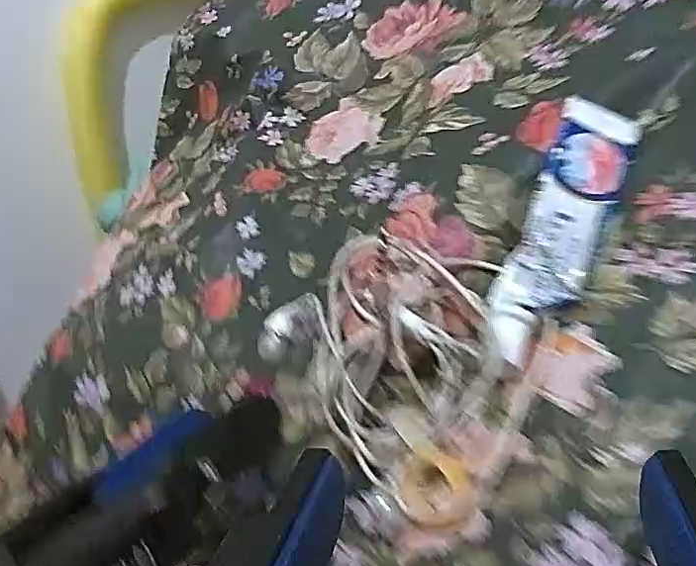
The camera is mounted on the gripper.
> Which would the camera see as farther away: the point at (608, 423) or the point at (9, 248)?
the point at (9, 248)
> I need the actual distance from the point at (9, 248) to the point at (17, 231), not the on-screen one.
around 0.030 m
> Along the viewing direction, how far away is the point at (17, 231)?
around 0.873 m
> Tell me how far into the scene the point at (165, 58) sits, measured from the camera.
around 0.940 m
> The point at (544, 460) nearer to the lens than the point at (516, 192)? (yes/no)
yes
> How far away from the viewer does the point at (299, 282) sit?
around 0.270 m
